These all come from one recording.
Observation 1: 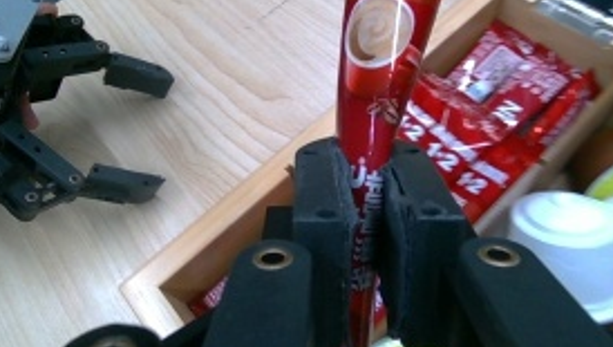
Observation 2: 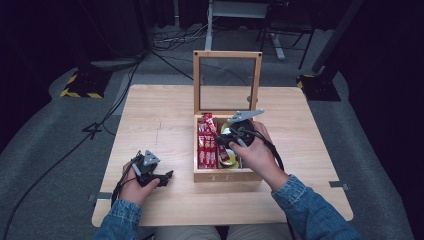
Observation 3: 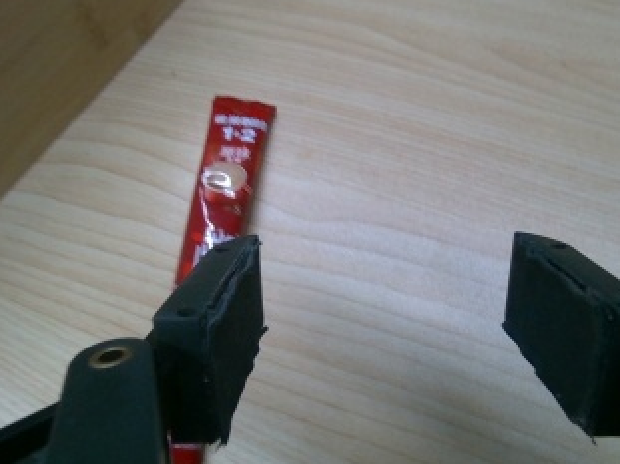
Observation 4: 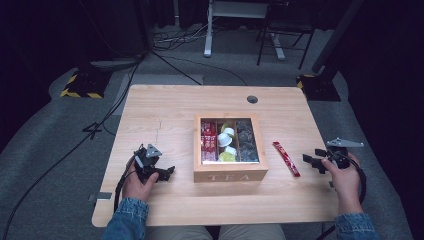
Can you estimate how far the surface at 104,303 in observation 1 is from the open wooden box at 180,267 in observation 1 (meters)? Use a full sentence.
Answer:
The 3D distance between the open wooden box at 180,267 in observation 1 and the surface at 104,303 in observation 1 comes to 0.104 m.
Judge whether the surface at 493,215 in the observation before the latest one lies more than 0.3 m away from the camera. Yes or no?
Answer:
No.
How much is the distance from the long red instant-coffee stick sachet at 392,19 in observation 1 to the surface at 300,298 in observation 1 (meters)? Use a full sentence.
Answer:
The distance of the long red instant-coffee stick sachet at 392,19 in observation 1 from the surface at 300,298 in observation 1 is about 0.048 m.
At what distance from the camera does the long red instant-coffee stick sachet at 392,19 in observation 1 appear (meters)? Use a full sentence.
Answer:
Seen from the camera, the long red instant-coffee stick sachet at 392,19 in observation 1 lies at a depth of 0.080 m.
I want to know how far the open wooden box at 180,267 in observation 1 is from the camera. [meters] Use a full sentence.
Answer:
The camera is separated from the open wooden box at 180,267 in observation 1 by 0.189 m.
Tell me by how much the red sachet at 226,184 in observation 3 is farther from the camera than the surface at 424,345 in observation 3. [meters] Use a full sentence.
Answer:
From the viewpoint, the red sachet at 226,184 in observation 3 is farther than the surface at 424,345 in observation 3 by approximately 0.031 m.
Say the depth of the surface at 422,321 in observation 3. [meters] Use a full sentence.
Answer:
The surface at 422,321 in observation 3 appears at a camera distance of 0.138 m.
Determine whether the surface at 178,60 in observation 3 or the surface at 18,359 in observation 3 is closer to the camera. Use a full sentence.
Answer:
The surface at 178,60 in observation 3 and the surface at 18,359 in observation 3 differ in depth, and the closer of them is the surface at 18,359 in observation 3.
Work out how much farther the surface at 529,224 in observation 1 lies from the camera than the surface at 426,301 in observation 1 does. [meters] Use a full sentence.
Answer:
The surface at 529,224 in observation 1 is more remote from the camera than the surface at 426,301 in observation 1 by 0.098 m.
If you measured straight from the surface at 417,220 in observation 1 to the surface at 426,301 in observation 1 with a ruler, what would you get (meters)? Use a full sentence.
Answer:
distance from the surface at 417,220 in observation 1 to the surface at 426,301 in observation 1 is roughly 0.014 m
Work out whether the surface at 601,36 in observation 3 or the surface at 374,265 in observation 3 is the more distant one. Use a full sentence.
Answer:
For the surface at 601,36 in observation 3 versus the surface at 374,265 in observation 3, the deeper object is the surface at 601,36 in observation 3.
